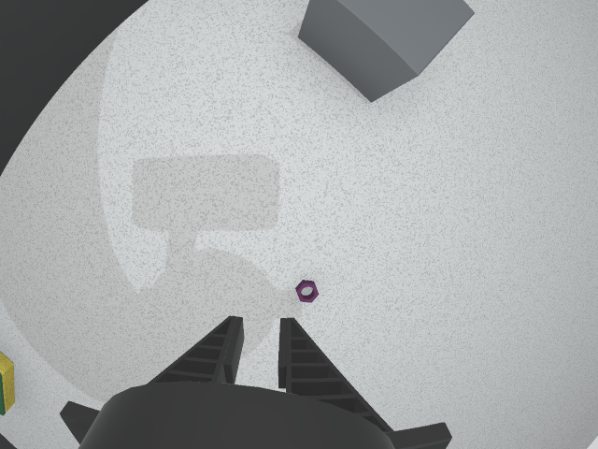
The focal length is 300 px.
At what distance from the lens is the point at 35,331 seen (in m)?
0.17

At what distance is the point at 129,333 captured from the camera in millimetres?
182

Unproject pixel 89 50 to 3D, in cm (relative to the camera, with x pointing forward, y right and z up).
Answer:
(41.8, -41.7, 34.7)

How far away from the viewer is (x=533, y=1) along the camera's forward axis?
6.97 inches

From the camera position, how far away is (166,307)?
18.2cm

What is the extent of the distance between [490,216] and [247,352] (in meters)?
0.21

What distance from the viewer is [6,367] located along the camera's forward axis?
0.16 metres

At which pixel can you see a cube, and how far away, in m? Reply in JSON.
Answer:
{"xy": [381, 37], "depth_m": 0.111}

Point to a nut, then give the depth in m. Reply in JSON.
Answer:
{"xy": [308, 296], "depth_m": 0.190}

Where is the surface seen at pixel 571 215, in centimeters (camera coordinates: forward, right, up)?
(22.1, 28.7, 0.9)

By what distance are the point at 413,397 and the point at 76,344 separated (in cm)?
29.2

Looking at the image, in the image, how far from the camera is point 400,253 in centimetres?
19.8

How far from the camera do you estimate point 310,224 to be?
0.19 m

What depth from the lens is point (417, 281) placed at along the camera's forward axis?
0.667 ft

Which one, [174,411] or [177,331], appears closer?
[174,411]

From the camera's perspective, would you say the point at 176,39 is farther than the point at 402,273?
No

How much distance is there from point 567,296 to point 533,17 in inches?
12.15

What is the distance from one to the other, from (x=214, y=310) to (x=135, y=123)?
0.431 ft

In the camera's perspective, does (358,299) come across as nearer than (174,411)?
No
